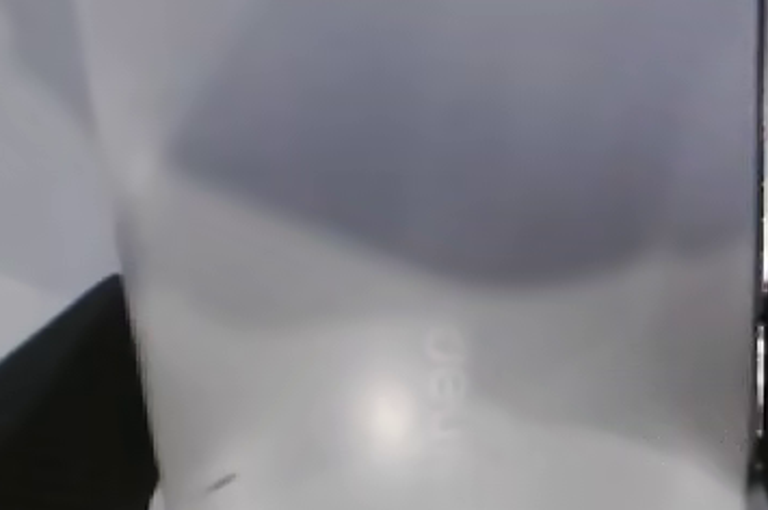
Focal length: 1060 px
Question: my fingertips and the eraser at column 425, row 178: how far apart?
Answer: 28 mm from the fingertips.

